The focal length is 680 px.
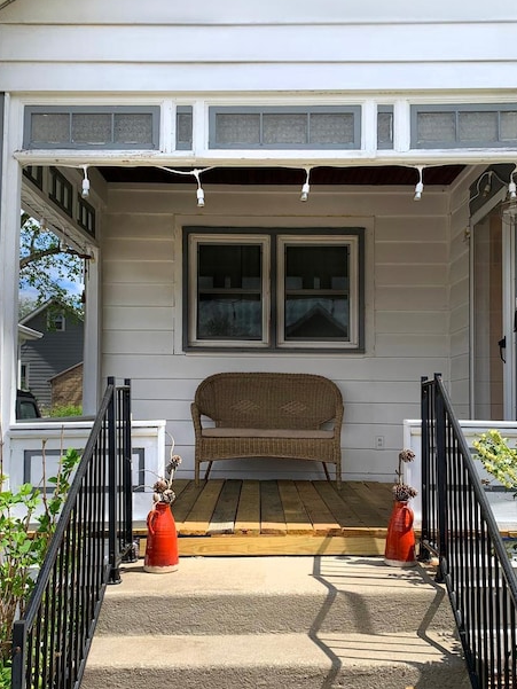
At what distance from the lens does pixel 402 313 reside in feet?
19.7

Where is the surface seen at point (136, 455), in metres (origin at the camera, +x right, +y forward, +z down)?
(-0.65, 3.59, 0.59)

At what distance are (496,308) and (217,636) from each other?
341 cm

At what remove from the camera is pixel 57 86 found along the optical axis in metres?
3.70

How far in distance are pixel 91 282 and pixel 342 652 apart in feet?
13.7

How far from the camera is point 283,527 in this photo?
370 centimetres

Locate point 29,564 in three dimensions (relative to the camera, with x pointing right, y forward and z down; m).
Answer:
(-0.87, 2.53, 0.83)

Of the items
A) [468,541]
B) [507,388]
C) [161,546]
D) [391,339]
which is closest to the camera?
[468,541]

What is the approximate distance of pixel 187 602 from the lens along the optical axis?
9.53ft

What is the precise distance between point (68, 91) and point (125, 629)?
2764 millimetres

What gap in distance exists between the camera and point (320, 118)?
3750mm

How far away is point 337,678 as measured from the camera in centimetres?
257

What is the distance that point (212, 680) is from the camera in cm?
259

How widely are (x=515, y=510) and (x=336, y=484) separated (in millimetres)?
2000

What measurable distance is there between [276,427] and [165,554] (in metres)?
2.69

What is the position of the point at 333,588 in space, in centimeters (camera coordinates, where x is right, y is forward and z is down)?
(33, 297, 109)

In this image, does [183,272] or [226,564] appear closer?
[226,564]

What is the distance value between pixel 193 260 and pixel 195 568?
3349 millimetres

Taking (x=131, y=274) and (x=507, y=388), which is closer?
(x=507, y=388)

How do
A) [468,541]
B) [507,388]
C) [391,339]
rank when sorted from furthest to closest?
[391,339] → [507,388] → [468,541]

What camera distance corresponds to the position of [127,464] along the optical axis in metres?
3.35

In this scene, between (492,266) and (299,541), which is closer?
(299,541)

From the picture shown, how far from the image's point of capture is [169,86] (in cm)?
369
